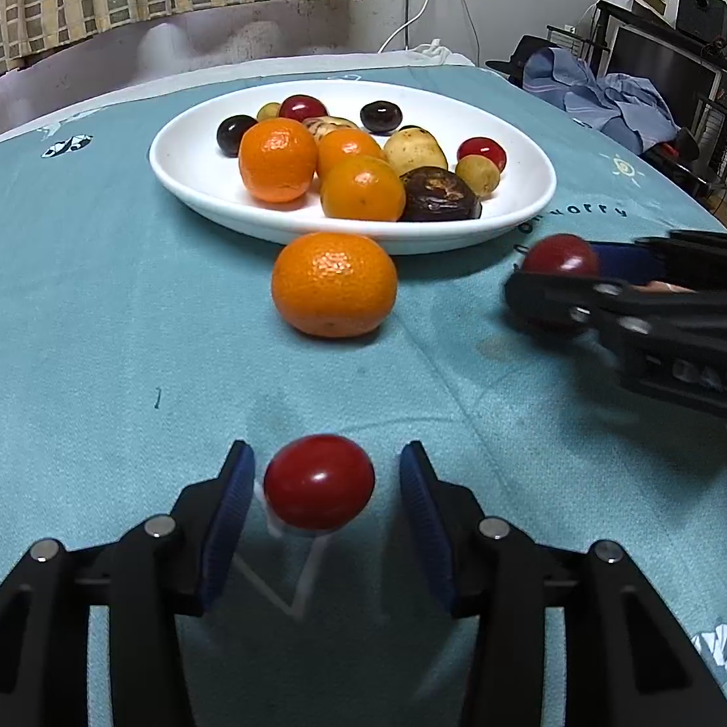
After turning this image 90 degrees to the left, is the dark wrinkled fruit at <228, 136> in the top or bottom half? bottom
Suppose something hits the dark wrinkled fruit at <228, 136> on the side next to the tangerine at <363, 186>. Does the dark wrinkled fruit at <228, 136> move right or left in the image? left
